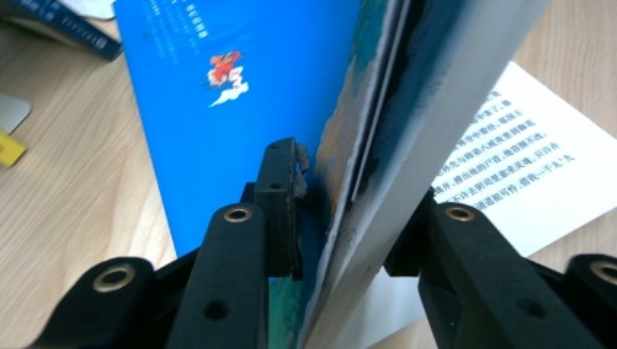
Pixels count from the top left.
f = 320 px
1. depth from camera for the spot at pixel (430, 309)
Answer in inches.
3.0
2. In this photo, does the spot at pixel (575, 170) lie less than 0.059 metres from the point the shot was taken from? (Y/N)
N
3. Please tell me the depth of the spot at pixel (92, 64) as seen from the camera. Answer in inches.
8.9
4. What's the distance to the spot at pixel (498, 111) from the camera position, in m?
0.161
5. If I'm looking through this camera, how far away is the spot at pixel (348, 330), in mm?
124
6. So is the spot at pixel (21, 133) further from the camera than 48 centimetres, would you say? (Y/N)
N
